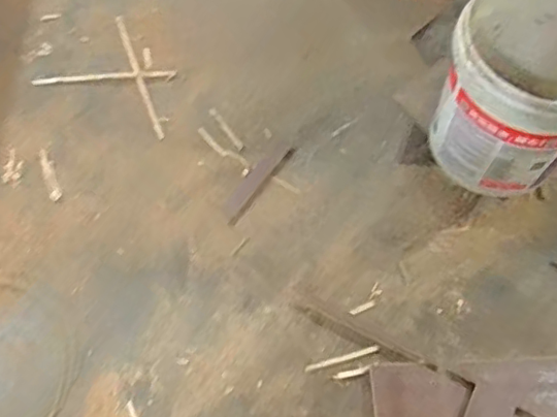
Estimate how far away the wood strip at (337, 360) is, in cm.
123.1
